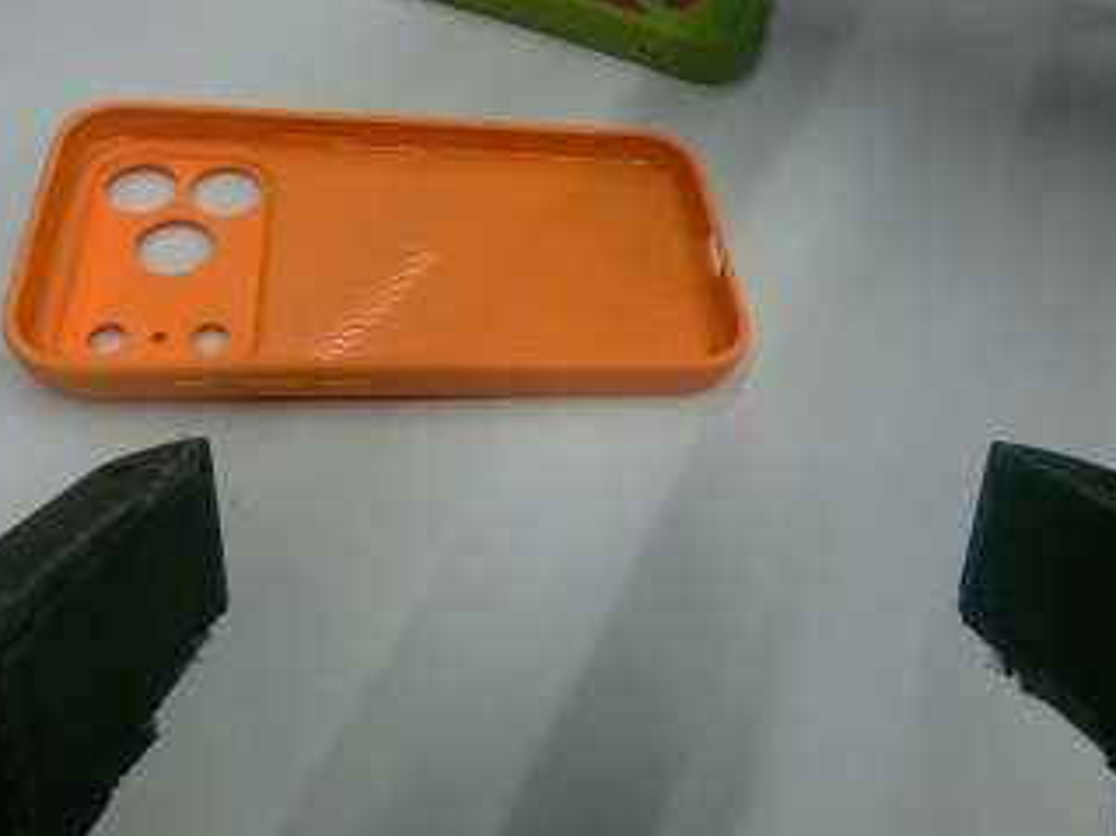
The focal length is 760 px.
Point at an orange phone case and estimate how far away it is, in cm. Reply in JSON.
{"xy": [379, 250], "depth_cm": 18.2}
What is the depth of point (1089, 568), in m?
0.069
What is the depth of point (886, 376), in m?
0.186
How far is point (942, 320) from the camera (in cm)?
19.8
